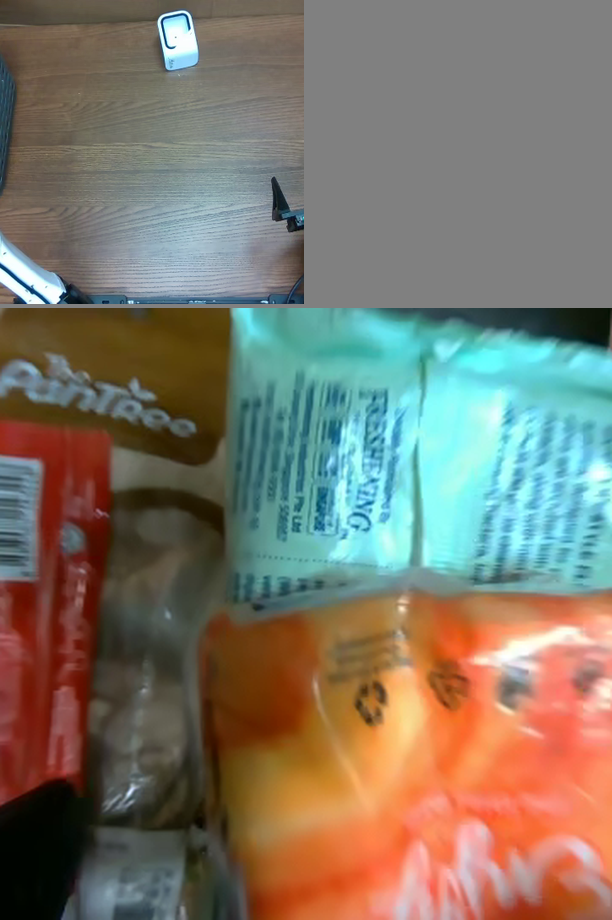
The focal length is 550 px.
**Give the end-effector-frame move to the mint-green packet near <467, 463>, all three parts. Use cm. Return JSON. Count right and down and forward as positive.**
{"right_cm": 1.5, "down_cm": -5.7, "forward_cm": 0.9}

**Looking at the fingertips, which is closer: the orange packet near <451, 752> or the brown-and-red PanTree packet near <44, 563>? Return JSON.**
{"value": "orange packet"}

